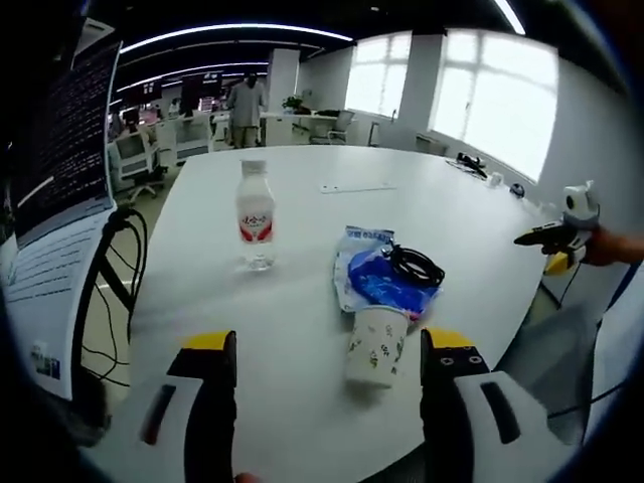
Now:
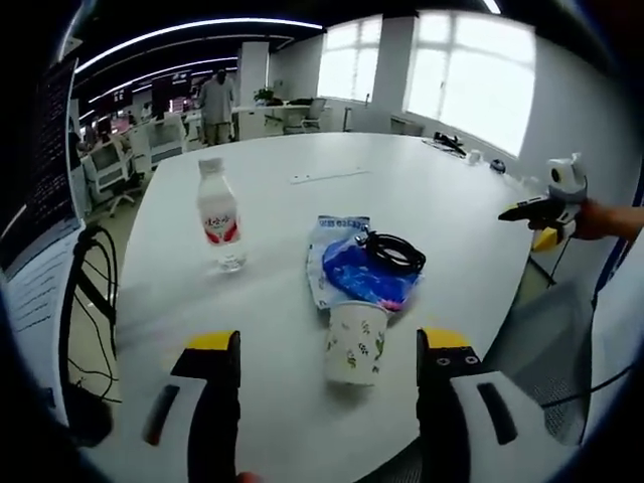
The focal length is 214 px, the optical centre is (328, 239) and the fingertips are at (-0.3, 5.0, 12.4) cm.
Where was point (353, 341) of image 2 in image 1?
[376, 342]
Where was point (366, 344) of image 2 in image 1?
[388, 346]
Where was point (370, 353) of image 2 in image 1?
[391, 355]
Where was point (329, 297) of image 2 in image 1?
[353, 302]
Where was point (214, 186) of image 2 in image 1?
[255, 187]
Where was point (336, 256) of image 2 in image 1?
[362, 265]
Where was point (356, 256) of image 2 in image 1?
[381, 266]
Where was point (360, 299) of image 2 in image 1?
[384, 305]
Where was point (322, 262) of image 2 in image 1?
[348, 269]
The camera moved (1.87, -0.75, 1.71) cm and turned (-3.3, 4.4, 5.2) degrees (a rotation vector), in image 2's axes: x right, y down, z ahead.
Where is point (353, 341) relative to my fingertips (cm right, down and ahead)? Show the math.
Match in image 1: (376, 342)
Lens distortion: too large to triangulate
Depth by eye: about 18.1 cm
Right of the camera: about 2.3 cm
Down from the camera: about 9.4 cm
Offset = (right, down, depth) - fingertips = (2.3, 9.4, 18.1) - (-0.3, 5.0, 12.4) = (2.6, 4.4, 5.7) cm
Would closing now pinch that exact spot? no
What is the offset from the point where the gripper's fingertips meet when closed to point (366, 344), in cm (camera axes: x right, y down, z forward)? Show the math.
Match in image 1: (388, 346)
Lens distortion: too large to triangulate
Depth by eye: about 18.0 cm
Right of the camera: about 3.6 cm
Down from the camera: about 9.8 cm
Offset = (right, down, depth) - fingertips = (3.6, 9.8, 18.0) - (-0.3, 5.0, 12.4) = (3.9, 4.8, 5.6) cm
Would closing now pinch that exact spot? no
